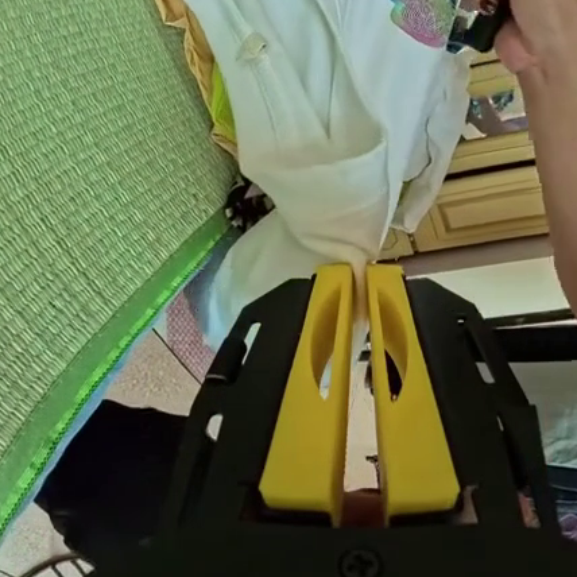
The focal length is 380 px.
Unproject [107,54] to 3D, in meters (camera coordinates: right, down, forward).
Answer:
(-0.132, -0.157, 0.222)

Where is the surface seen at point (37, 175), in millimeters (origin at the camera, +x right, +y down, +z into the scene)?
(-144, -61, 186)

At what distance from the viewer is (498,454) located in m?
0.061

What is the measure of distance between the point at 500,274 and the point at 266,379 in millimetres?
1594

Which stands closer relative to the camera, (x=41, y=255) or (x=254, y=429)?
(x=254, y=429)

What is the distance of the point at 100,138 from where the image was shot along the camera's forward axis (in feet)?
0.721

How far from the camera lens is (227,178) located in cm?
31.3

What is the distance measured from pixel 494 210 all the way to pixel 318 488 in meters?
1.533

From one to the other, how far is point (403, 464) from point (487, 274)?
1610mm

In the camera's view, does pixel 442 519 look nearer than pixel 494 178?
Yes

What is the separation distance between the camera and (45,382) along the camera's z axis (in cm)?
18.9

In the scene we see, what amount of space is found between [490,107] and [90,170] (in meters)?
1.315

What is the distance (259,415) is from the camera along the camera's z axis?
7.7 cm

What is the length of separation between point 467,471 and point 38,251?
22.5 centimetres

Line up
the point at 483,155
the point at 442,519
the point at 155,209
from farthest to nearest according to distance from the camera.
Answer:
1. the point at 483,155
2. the point at 155,209
3. the point at 442,519

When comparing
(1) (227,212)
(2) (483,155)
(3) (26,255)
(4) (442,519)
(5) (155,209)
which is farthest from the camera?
(2) (483,155)

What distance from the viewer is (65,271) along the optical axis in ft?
0.672

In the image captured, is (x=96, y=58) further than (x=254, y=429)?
Yes

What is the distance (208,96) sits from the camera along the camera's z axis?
11.26 inches

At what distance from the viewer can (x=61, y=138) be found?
196 mm

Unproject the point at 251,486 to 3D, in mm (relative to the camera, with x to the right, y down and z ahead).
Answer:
(-8, 36, 66)

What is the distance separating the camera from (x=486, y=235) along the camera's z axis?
1.433m

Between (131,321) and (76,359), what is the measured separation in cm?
4.5
